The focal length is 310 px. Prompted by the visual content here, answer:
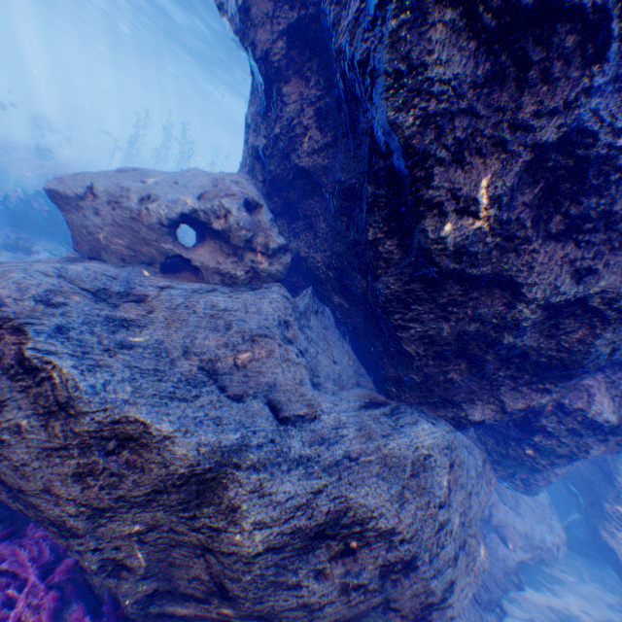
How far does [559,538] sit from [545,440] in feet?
20.0

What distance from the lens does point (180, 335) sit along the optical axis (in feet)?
12.4

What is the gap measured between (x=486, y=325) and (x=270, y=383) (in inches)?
101

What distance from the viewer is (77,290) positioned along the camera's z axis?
12.2ft

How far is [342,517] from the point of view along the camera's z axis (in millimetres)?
3178

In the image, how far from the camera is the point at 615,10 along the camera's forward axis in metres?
2.02

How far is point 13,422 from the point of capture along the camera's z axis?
278 cm

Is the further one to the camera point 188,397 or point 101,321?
point 101,321

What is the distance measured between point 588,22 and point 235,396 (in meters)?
4.13

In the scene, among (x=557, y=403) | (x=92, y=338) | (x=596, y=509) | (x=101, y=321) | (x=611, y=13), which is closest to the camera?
(x=611, y=13)

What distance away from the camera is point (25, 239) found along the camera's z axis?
1012 centimetres

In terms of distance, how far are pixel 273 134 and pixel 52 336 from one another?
4058mm

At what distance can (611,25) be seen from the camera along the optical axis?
6.77 feet

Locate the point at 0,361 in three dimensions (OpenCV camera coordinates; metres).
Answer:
(-2.80, 0.45, 2.81)

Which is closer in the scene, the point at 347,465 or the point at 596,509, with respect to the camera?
the point at 347,465

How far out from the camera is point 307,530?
9.91 ft

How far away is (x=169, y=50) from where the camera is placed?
82.9 feet

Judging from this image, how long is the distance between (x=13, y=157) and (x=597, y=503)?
2924cm

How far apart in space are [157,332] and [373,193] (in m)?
2.89

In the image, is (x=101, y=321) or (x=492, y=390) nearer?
(x=101, y=321)

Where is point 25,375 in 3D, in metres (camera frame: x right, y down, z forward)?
(-2.50, 0.57, 2.73)

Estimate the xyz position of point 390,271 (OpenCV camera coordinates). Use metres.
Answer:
(0.87, -0.43, 3.40)

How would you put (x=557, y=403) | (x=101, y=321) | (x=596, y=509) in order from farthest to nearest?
(x=596, y=509), (x=557, y=403), (x=101, y=321)
